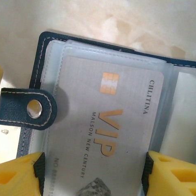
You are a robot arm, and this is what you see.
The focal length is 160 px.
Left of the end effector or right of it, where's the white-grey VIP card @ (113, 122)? right
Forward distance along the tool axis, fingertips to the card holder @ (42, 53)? 1.3 inches
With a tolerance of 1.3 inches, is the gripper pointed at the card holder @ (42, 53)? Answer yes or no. no
